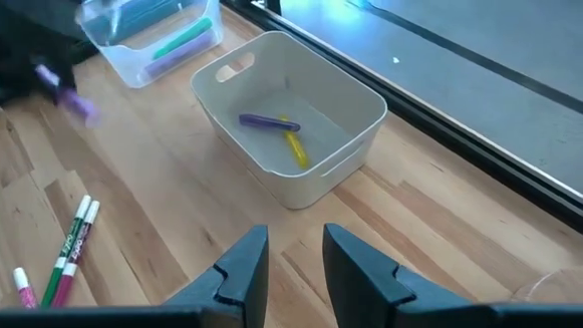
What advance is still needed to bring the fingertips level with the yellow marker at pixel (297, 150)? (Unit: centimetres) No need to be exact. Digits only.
28
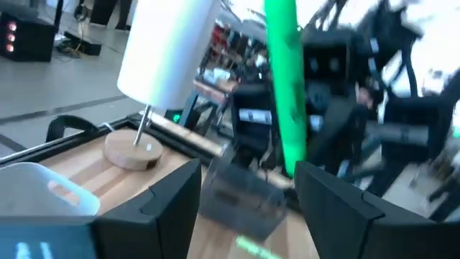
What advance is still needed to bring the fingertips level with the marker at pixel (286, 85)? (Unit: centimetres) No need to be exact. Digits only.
5
